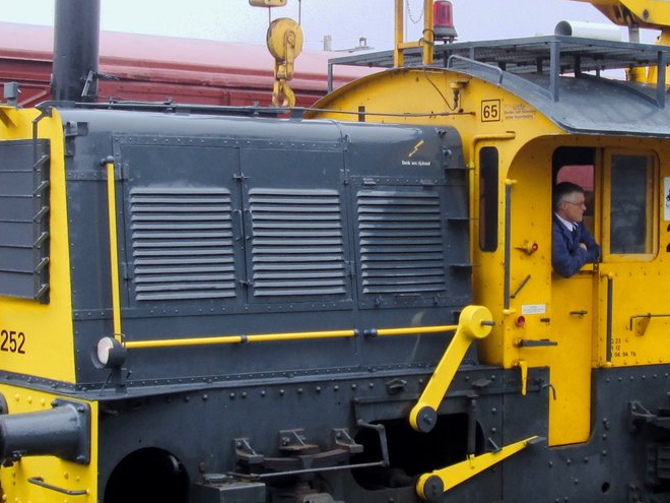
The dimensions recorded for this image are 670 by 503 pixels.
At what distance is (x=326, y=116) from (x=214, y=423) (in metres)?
2.76

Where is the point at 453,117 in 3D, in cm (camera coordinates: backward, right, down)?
(-795, 76, -86)

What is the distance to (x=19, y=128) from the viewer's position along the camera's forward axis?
22.6 feet

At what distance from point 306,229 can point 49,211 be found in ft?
4.75

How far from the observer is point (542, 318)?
774cm

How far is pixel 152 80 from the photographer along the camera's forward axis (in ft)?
35.4

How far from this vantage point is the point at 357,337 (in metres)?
7.24

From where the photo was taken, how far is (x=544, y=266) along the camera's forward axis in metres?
7.74

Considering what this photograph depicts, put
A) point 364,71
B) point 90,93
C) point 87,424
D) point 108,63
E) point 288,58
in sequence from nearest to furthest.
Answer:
1. point 87,424
2. point 90,93
3. point 288,58
4. point 108,63
5. point 364,71

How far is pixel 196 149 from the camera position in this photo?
6.83 meters

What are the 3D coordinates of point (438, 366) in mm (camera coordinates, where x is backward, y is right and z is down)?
(-7289, 602, 670)

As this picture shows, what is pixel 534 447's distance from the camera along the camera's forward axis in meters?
7.73

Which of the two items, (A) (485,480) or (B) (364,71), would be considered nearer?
(A) (485,480)

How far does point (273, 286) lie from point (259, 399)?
0.66 m

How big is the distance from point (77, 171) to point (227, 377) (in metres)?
1.35

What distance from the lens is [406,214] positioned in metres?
7.57

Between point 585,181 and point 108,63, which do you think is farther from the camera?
point 108,63

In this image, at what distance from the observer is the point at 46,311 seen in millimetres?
6634

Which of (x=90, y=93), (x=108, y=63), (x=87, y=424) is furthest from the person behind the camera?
(x=108, y=63)

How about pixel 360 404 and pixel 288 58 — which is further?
pixel 288 58

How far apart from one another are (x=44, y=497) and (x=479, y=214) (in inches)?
123

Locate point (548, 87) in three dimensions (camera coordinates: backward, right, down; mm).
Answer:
(-7658, 1318, -1008)

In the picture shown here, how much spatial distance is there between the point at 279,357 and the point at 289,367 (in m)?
0.08
